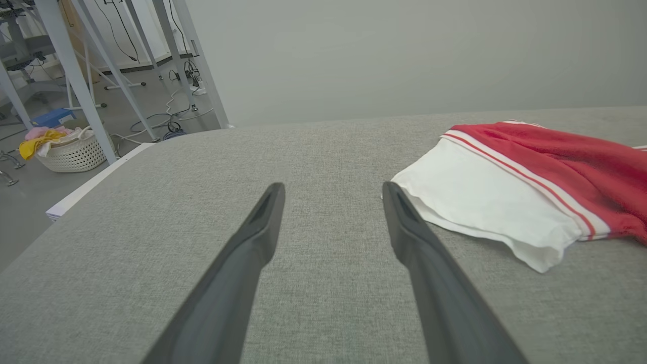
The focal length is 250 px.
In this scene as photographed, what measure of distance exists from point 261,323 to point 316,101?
0.527 m

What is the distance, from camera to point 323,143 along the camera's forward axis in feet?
1.000

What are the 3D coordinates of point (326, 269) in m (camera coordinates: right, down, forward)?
(0.003, 0.067, 0.171)

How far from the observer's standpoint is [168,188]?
0.272m

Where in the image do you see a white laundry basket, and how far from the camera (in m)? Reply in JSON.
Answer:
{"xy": [70, 149], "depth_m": 0.941}

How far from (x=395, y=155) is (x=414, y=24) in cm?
36.6

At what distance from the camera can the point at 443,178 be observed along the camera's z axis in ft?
0.724

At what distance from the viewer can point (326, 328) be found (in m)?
0.143

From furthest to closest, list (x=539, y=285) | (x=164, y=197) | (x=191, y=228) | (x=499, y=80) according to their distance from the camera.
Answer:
(x=499, y=80), (x=164, y=197), (x=191, y=228), (x=539, y=285)

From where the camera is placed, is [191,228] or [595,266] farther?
[191,228]

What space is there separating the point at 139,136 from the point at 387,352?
4.947 feet

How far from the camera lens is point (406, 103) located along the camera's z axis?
22.92 inches

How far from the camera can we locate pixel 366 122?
362 millimetres

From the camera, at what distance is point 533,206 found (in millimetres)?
181

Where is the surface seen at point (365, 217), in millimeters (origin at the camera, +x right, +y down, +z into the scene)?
(35, 36, 202)

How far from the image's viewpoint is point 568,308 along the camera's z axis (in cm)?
13.3

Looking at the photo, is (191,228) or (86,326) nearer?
(86,326)

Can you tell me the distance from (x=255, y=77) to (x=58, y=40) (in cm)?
65.5
